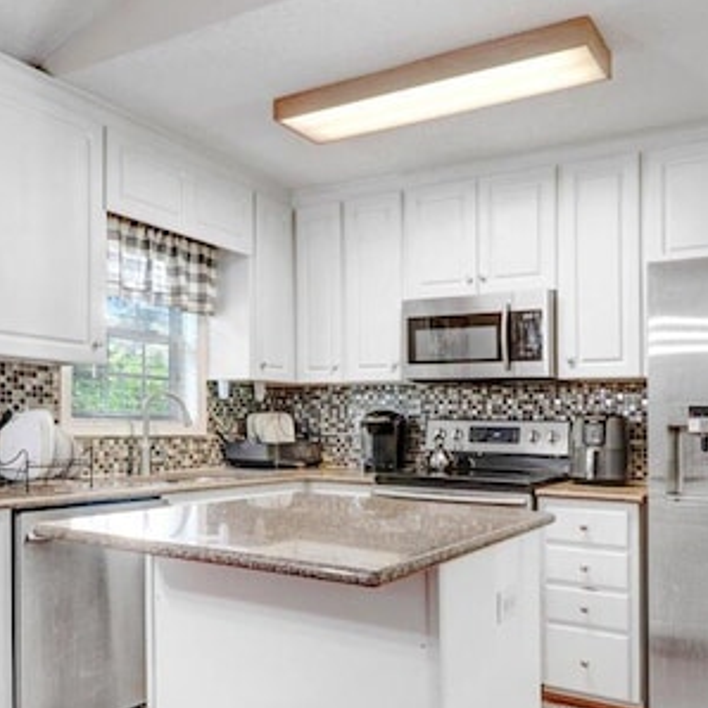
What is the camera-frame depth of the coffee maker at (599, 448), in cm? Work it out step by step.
Edge pixels: (599, 413), (599, 484)
Real size across the view ≈ 31.1 cm
Apparent size = 484 − 413 = 71 px
Focal length ≈ 720 px
Depth = focal length × real size / apparent size = 720 × 31.1 / 71 = 315.4 cm
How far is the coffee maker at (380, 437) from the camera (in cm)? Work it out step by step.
Edge pixels: (382, 409), (382, 473)
Real size across the view ≈ 33.5 cm
Apparent size = 473 − 409 = 64 px
Depth = focal length × real size / apparent size = 720 × 33.5 / 64 = 376.9 cm
